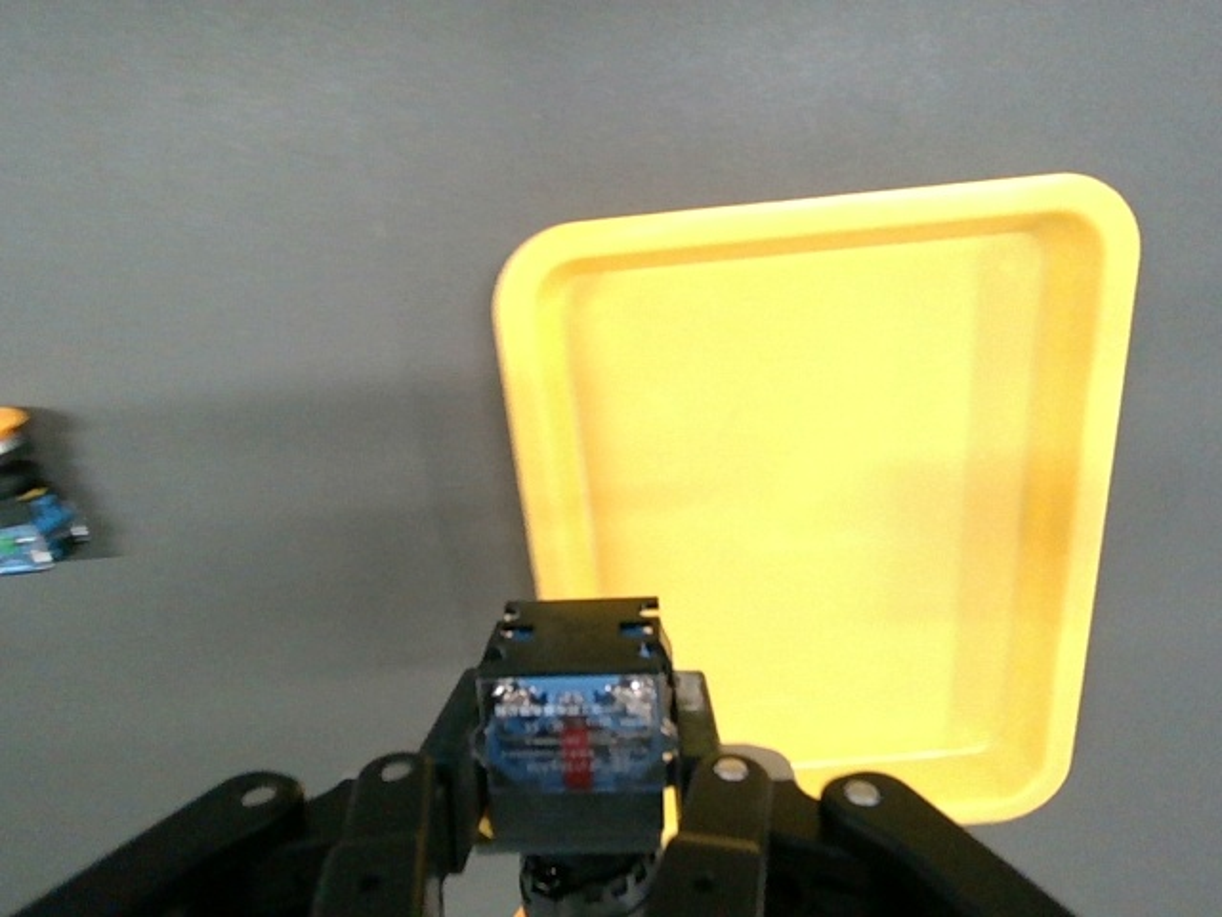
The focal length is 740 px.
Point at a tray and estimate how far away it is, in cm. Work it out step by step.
Location: (816, 425)
Edges: (530, 546), (1106, 489)
Apparent size = sqrt((1106 - 530)**2 + (546 - 489)**2) = 579 px
True size ~ 26.5 cm
Depth = focal length * true size / apparent size = 740 * 26.5 / 579 = 33.9 cm
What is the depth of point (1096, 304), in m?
0.307
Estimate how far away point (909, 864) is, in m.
0.093
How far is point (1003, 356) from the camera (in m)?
0.340
